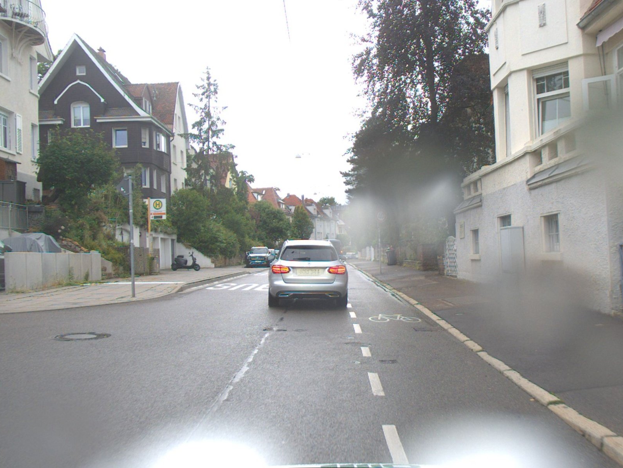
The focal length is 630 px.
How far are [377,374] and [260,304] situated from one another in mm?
7738

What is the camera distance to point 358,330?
10231mm

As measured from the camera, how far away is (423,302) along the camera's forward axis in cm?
1427

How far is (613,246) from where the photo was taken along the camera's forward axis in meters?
9.49

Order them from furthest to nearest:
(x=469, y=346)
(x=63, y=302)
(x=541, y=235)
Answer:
(x=63, y=302) → (x=541, y=235) → (x=469, y=346)

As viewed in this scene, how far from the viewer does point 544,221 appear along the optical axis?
12.4 m

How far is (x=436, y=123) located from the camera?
73.6 feet

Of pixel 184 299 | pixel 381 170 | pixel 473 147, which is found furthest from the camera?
pixel 473 147

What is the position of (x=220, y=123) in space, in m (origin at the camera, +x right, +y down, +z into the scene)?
(-8.23, -9.49, 57.08)

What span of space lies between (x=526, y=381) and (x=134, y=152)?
47422mm

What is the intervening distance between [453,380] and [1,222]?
21.1 m

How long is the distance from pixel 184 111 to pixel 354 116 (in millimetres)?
43122

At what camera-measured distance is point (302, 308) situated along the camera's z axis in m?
13.5

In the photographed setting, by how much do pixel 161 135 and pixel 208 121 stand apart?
4.92 m

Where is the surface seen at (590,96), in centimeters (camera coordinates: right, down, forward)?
(588, -276, 1300)

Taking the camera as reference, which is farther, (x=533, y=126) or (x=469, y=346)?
(x=533, y=126)

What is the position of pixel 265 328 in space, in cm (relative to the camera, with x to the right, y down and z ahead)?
(-76, 149, 1039)

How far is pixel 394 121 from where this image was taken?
2363 centimetres

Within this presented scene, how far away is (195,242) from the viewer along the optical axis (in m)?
49.1

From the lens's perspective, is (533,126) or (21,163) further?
(21,163)

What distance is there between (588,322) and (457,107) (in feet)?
46.6

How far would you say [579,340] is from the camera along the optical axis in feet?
25.9

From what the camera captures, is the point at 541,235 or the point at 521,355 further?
the point at 541,235
